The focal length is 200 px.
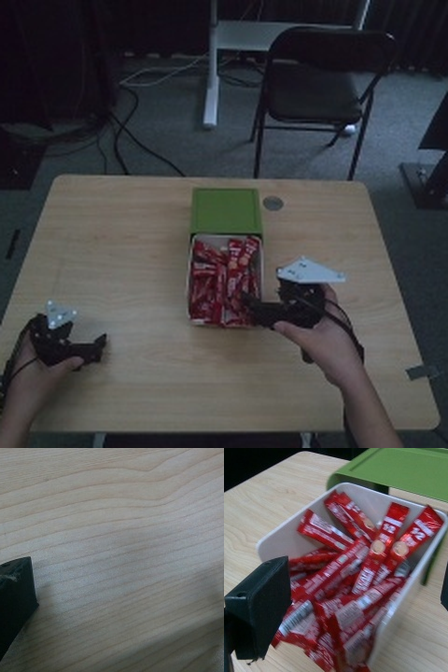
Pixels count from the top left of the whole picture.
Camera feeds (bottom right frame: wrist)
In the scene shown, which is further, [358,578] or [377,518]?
[377,518]

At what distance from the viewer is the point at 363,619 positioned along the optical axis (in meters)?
0.17

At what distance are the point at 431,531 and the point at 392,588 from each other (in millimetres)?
67

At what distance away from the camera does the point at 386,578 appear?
0.712 ft

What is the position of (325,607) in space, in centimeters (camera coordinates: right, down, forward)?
(-0.9, 4.0, 17.0)

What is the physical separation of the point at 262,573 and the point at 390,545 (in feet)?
0.50

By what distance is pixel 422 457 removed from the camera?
9.88 inches

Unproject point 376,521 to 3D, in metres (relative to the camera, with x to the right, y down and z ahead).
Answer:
(0.051, -0.048, 0.249)

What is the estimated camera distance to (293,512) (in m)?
0.41

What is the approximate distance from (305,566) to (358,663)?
0.11 m

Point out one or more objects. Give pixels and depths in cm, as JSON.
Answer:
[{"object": "white open box", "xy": [284, 537], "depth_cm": 21.0}]

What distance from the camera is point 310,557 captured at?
21.6cm

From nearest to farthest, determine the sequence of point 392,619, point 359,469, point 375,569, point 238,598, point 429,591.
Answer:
point 238,598 < point 392,619 < point 375,569 < point 359,469 < point 429,591

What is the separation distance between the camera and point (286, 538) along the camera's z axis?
8.36 inches

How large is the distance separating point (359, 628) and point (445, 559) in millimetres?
208

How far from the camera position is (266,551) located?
0.20m

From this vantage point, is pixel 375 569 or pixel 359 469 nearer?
pixel 375 569

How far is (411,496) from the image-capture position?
409 mm
